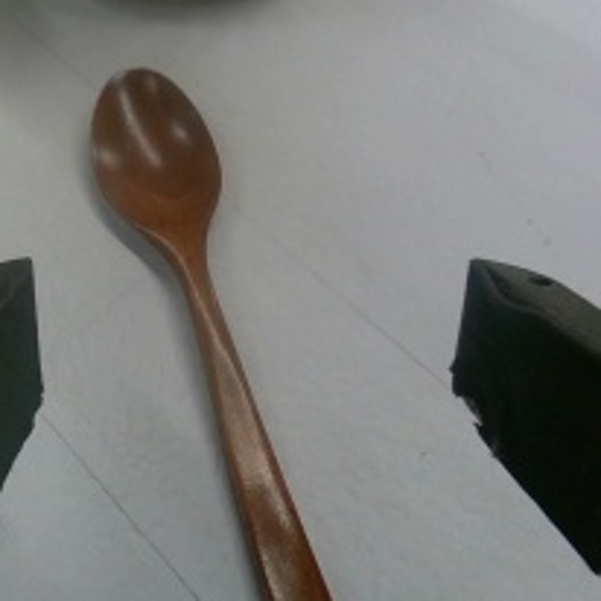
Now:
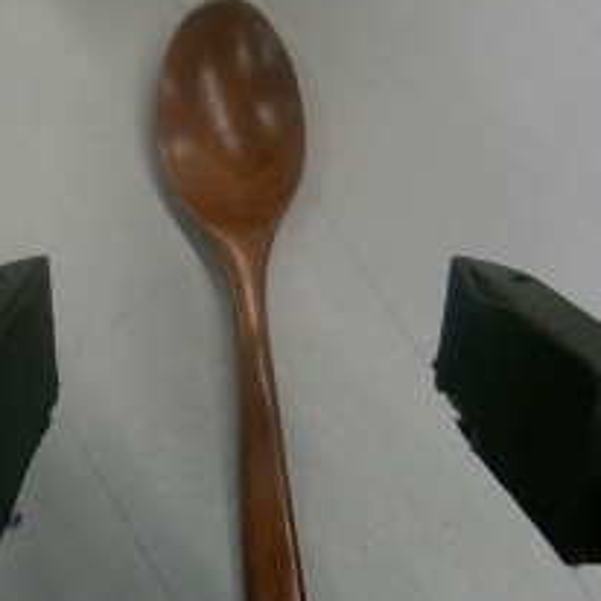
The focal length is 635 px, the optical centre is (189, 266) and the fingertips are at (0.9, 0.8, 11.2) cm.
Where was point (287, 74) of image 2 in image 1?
[191, 109]
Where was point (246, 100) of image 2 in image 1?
[161, 124]
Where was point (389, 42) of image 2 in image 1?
[270, 91]
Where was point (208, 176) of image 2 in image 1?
[145, 203]
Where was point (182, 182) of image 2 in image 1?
[121, 205]
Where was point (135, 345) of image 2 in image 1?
[103, 346]
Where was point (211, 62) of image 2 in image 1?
[129, 109]
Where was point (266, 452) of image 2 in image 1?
[239, 413]
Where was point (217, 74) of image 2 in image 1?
[135, 114]
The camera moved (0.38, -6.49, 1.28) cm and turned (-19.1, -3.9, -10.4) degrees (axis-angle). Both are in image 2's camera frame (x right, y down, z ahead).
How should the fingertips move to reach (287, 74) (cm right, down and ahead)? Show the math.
Same point in image 1: (191, 109)
Lens distortion: small
Without the rotation = (191, 109) rotated by (19.1, 3.9, 10.4) degrees = (293, -138)
Shift in y = -138 − 74 = -212 px
Pixels from centre = -138 − 266 = -404 px
Depth = (focal length × move down − pixels from centre × move ahead) / shift = (635 × (-6.49) − (-404) × 1.28) / (-212) = (-4121.15 − (-517.12)) / (-212) = -3604.03 / (-212) = 17.0 cm
Right of the camera = (x − centre x) × depth / focal length = (287 − 189) × 17.0 / 635 = 2.6 cm
Down from the camera = (y − centre y) × depth / focal length = (74 − 266) × 17.0 / 635 = -5.1 cm
From the fingertips = (right, down, depth) − fingertips = (2.6, -5.1, 17.0) − (0.9, 0.8, 11.2) = (1.7, -5.9, 5.8) cm
Between the fingers? no
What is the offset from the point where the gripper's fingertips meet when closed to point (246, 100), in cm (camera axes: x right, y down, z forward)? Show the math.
Same point in image 1: (161, 124)
Lens distortion: small
Without the rotation = (161, 124) rotated by (19.1, 3.9, 10.4) degrees = (255, -124)
Shift in y = -124 − 100 = -224 px
Pixels from centre = -124 − 266 = -390 px
Depth = (focal length × move down − pixels from centre × move ahead) / shift = (635 × (-6.49) − (-390) × 1.28) / (-224) = (-4121.15 − (-499.2)) / (-224) = -3621.95 / (-224) = 16.2 cm
Right of the camera = (x − centre x) × depth / focal length = (246 − 189) × 16.2 / 635 = 1.5 cm
Down from the camera = (y − centre y) × depth / focal length = (100 − 266) × 16.2 / 635 = -4.2 cm
From the fingertips = (right, down, depth) − fingertips = (1.5, -4.2, 16.2) − (0.9, 0.8, 11.2) = (0.6, -5.0, 5.0) cm
Between the fingers? no
